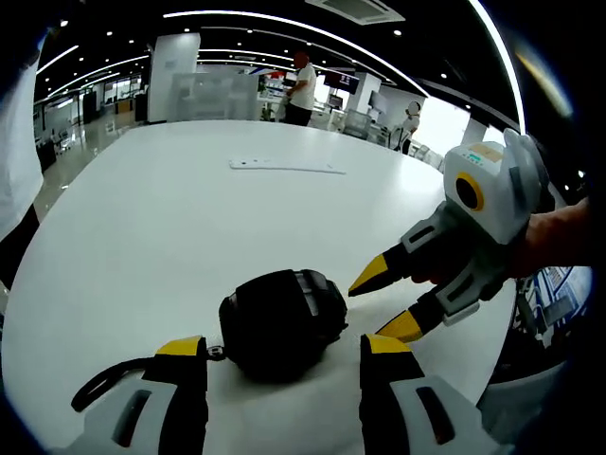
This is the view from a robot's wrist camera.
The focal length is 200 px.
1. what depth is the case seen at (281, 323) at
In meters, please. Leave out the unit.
0.10
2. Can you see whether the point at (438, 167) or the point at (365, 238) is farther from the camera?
point at (438, 167)
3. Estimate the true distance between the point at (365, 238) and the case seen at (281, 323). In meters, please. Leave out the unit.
0.24
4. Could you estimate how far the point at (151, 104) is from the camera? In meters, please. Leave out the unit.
3.51
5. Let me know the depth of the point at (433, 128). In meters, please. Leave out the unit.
3.94
